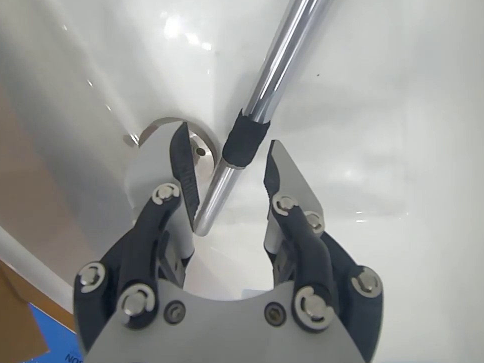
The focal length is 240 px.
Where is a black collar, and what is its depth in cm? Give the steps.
Pixel: (244, 136)
Edge pixels: (229, 134), (258, 148)
Span in the image = √((258 − 229)² + (148 − 134)²) = 32 px
Actual span ≈ 1.9 cm
Distance = focal length × actual span / span in the image = 240 × 1.9 / 32 = 14.2 cm
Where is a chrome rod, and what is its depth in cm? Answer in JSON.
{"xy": [297, 23], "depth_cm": 10.4}
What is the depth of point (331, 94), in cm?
12.3
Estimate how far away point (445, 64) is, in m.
0.101
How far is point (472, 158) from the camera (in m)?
0.122
